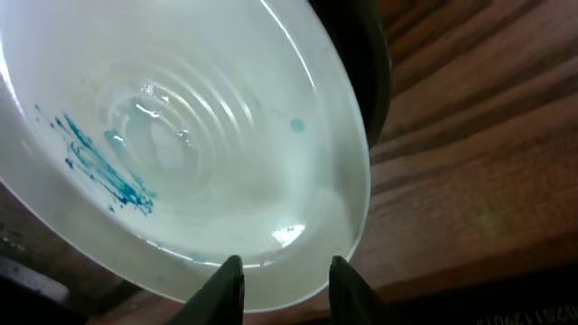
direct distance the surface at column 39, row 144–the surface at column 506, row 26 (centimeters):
20.9
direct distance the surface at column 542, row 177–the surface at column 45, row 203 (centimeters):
23.6
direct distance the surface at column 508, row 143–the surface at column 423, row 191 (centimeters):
3.7
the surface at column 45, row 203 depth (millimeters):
157
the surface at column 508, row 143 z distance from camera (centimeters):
10.9
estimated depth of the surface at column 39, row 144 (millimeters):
152
